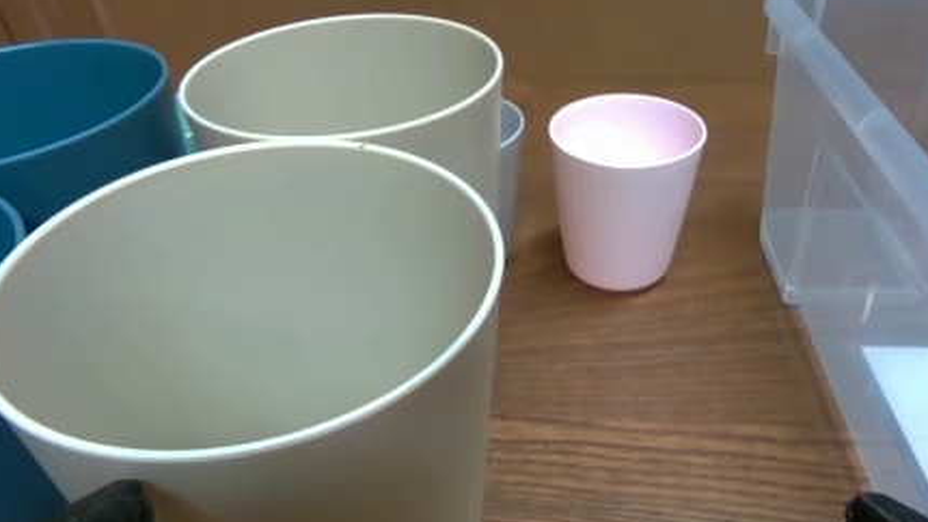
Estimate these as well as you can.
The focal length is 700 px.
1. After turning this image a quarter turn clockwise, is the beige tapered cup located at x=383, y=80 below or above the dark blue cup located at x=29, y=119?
below
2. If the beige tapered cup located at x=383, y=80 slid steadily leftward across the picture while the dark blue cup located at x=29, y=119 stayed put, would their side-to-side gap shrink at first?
yes
